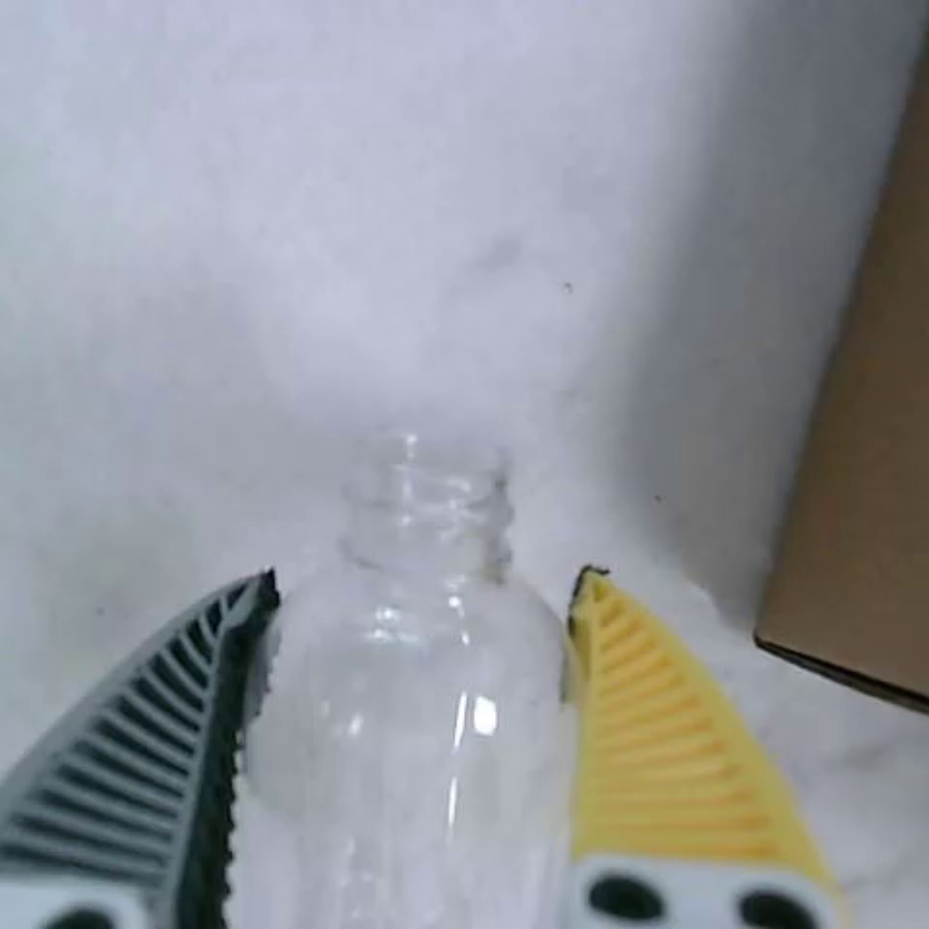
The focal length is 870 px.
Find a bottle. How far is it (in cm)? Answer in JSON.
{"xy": [413, 734], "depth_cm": 11.1}
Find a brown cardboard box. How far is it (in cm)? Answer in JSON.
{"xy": [877, 600], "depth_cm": 12.6}
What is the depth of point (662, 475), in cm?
15.8
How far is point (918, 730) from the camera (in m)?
0.159
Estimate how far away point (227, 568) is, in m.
0.154
